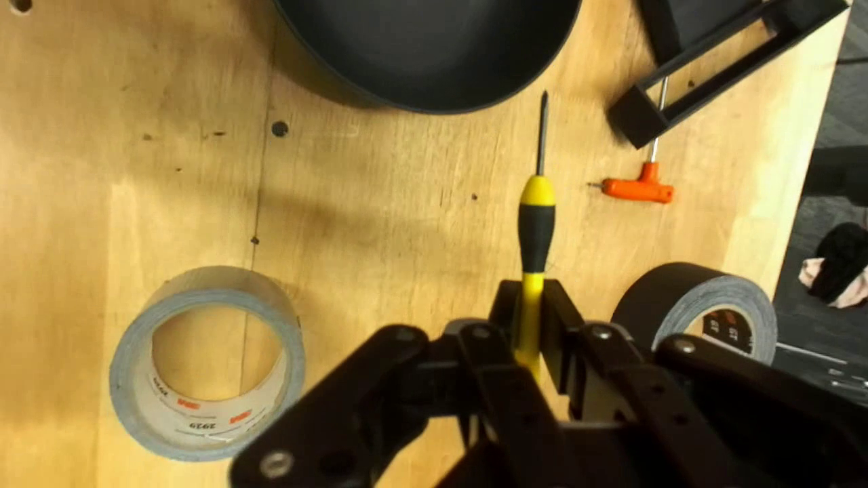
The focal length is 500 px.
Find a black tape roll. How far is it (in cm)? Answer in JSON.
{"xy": [668, 299], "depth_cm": 37.1}
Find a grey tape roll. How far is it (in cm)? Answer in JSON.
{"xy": [129, 358], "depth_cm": 24.9}
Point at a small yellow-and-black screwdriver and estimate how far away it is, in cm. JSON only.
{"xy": [536, 234], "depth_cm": 15.6}
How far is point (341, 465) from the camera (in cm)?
8.6
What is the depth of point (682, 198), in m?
0.406
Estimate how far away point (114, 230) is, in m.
0.279
